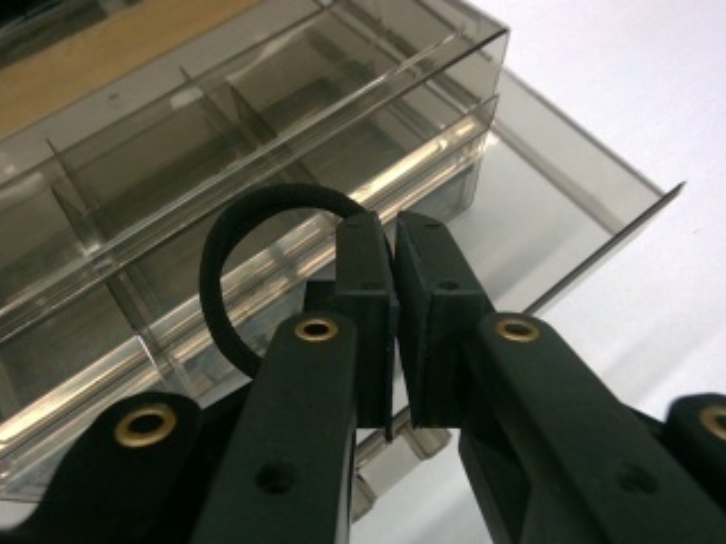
What distance is the point at (704, 377) from the camera at?
[1] 21.1 centimetres
[2] 44.5 centimetres
[3] 93.8 centimetres
[4] 10.0 centimetres
=> 1
How far away does the point at (690, 191) sit from the point where this was shot?
[1] 50.6 centimetres
[2] 25.7 centimetres
=> 2
The point at (468, 325) and the point at (516, 189): which is further from the camera?
[1] the point at (516, 189)
[2] the point at (468, 325)
=> 1
